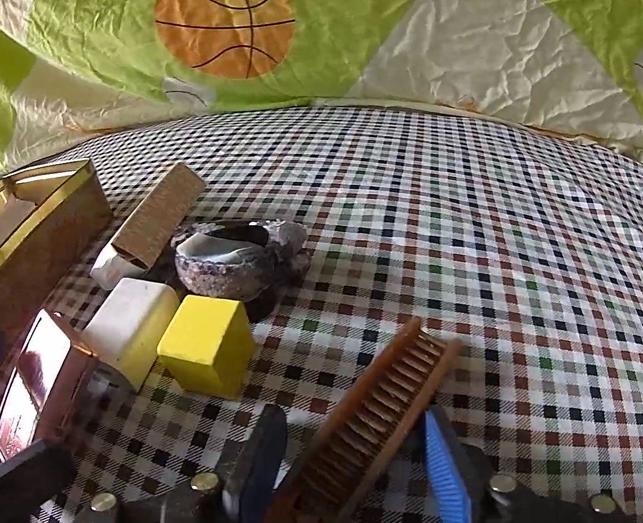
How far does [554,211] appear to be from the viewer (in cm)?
22.1

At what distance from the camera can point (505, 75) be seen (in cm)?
30.2

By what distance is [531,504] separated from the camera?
5.3 cm

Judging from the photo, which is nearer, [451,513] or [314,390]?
[451,513]

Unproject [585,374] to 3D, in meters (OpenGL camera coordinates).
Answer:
(0.120, -0.046, -0.122)

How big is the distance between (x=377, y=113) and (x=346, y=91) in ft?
0.135

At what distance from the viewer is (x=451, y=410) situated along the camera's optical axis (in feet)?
0.388

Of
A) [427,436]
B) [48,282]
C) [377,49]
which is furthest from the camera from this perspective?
[377,49]

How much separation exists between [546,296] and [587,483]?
99 mm

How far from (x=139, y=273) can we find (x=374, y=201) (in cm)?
14.6

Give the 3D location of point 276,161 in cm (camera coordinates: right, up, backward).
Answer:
(-3.8, 8.3, -28.3)

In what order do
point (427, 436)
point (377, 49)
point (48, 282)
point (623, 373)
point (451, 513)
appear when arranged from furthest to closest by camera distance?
1. point (377, 49)
2. point (48, 282)
3. point (623, 373)
4. point (427, 436)
5. point (451, 513)

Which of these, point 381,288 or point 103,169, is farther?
point 103,169

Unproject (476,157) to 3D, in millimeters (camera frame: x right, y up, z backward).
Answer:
(130, 95, -277)

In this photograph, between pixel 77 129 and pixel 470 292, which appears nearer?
pixel 470 292

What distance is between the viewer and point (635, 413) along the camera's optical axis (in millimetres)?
102

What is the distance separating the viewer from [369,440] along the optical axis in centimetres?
10.1

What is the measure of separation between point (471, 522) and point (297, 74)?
39.1 centimetres

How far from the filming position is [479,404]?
0.119 m

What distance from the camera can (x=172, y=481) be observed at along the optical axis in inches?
4.03

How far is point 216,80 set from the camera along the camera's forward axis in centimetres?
35.5

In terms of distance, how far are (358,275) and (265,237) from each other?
0.054 m

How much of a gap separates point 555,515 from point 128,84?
522mm
